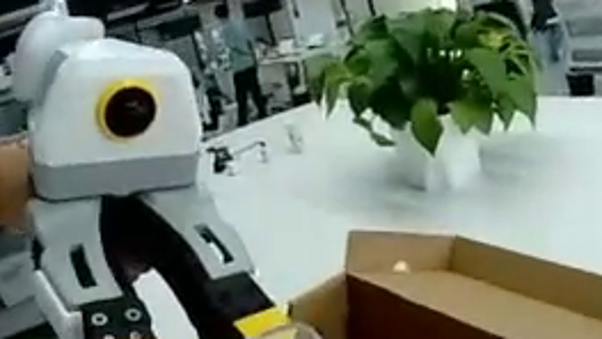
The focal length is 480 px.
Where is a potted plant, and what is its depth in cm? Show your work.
Pixel: (426, 79)
Edge pixels: (369, 21), (488, 129)
Apparent size = √((488 − 369)² + (129 − 21)²) = 161 px
Actual size ≈ 24.8 cm
Distance from the camera = focal length × actual size ÷ apparent size = 480 × 24.8 ÷ 161 = 73.9 cm
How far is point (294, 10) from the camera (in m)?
5.934
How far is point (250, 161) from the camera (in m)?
1.313
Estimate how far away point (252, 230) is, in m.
0.839
